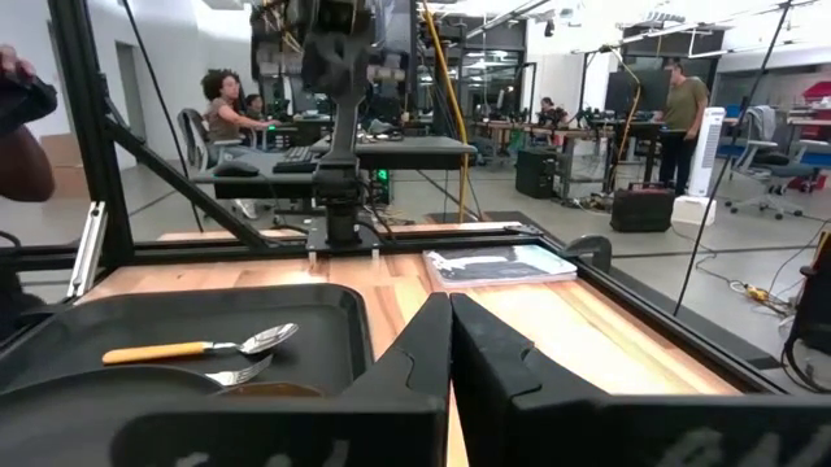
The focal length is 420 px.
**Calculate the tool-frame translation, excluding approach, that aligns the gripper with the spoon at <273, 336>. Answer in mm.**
You'd move 163 millimetres left and 210 millimetres down.

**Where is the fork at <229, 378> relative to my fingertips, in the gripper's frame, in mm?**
It's 188 millimetres left, 216 millimetres down and 234 millimetres forward in the gripper's frame.

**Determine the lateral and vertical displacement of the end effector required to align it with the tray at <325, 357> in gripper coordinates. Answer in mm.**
Shift 103 millimetres left and 222 millimetres down.

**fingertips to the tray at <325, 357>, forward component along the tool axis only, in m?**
Roughly 0.276 metres.

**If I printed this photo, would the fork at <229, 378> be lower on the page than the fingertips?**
Yes.

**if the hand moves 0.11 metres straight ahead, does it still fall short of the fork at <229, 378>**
Yes

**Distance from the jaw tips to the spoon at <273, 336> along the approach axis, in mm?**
Something like 296 millimetres.

